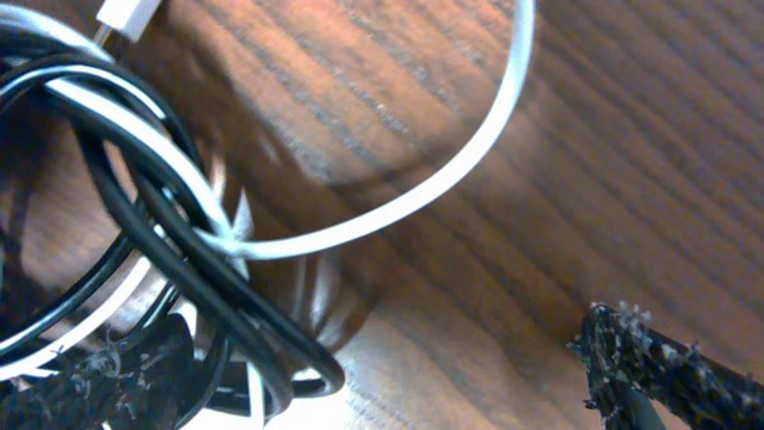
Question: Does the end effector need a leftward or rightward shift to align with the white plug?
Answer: The white plug? left.

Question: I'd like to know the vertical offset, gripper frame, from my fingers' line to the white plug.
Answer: Move 7.4 cm up.

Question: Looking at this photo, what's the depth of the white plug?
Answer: The camera is 8.9 cm from the white plug.

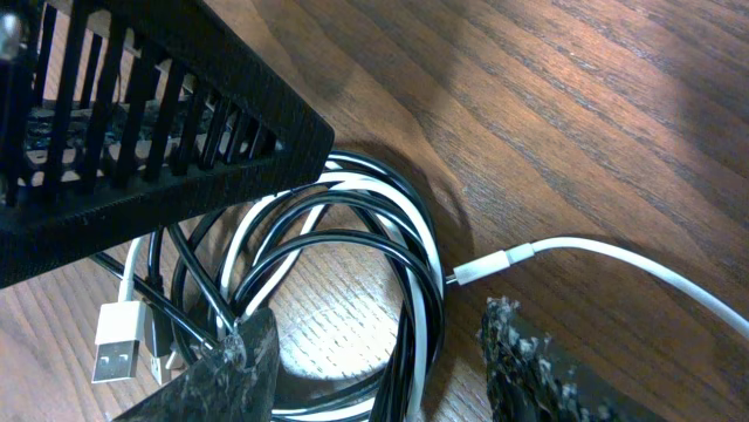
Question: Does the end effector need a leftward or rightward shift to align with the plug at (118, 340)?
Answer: The plug at (118, 340)? left.

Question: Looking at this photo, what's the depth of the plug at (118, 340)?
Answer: The camera is 13.4 cm from the plug at (118, 340).

